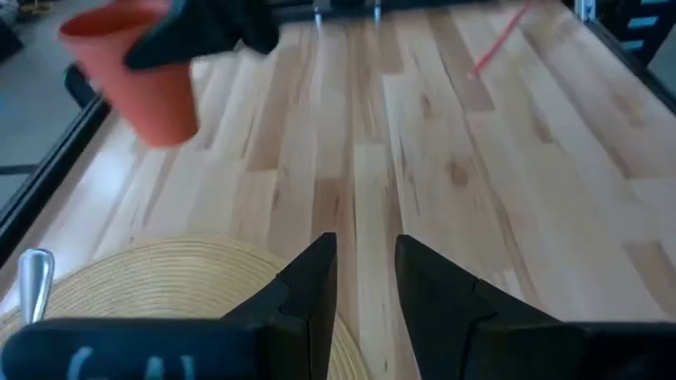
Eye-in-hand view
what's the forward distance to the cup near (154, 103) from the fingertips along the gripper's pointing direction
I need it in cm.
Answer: 18.4 cm.
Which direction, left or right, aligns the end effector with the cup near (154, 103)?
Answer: Left.
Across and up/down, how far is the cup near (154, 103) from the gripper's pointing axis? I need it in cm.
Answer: Left: 16.0 cm and up: 3.0 cm.
